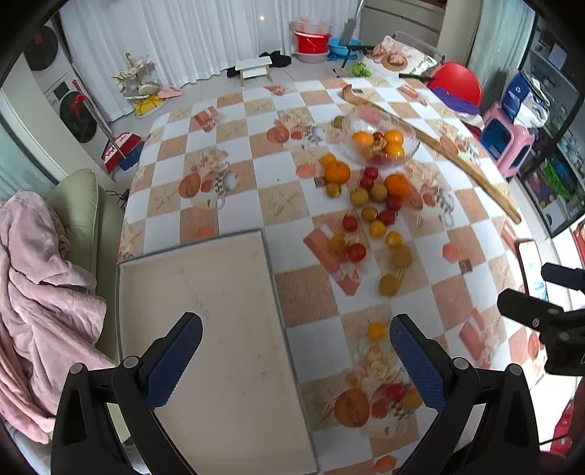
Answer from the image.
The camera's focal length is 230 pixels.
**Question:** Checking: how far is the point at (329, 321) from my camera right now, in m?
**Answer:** Roughly 0.247 m from the viewpoint.

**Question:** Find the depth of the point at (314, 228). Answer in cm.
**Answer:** 29.2 cm or so.

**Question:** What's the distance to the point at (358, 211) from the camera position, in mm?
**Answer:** Estimated at 300 mm.

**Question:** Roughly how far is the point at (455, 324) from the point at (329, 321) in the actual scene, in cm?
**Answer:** About 17.3 cm apart.

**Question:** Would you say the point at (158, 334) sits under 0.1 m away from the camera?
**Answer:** no

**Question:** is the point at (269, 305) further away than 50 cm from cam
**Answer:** no

